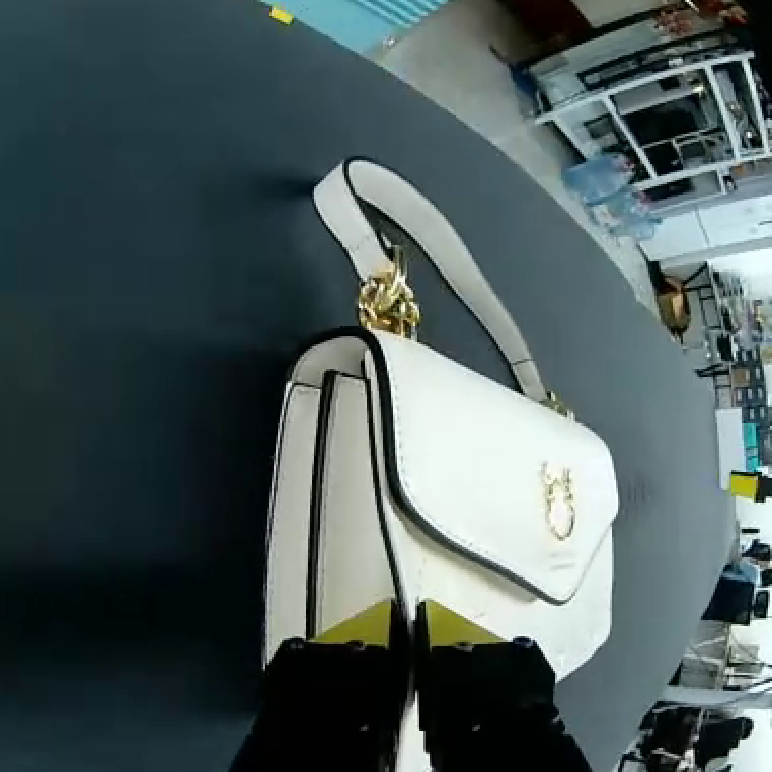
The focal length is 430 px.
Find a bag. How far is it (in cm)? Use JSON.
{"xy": [450, 487], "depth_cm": 12.8}
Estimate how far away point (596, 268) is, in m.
0.424
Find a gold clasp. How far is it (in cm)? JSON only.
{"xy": [388, 302], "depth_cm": 16.0}
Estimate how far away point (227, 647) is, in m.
0.134
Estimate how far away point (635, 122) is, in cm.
229.4
